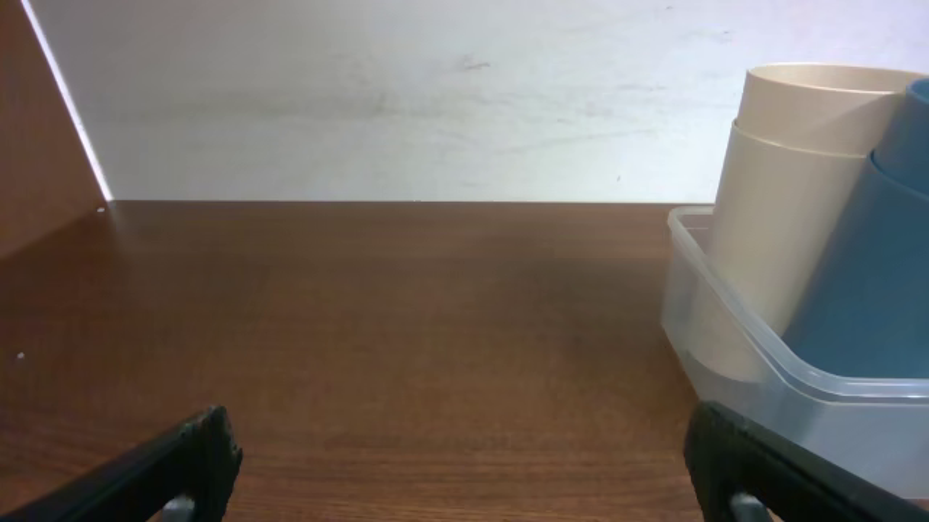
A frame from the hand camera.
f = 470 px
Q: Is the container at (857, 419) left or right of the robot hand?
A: Right
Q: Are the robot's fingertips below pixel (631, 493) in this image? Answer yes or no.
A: No
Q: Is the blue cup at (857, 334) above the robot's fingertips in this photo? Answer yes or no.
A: Yes
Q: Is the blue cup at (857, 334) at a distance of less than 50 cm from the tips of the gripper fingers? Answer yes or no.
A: Yes
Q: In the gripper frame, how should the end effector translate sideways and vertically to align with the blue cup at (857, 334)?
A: 19.0 cm right, then 5.8 cm down
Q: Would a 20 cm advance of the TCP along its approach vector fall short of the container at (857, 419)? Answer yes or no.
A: No
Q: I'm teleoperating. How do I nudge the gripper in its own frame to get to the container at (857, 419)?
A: 18.0 cm right, then 8.7 cm down, then 9.0 cm forward
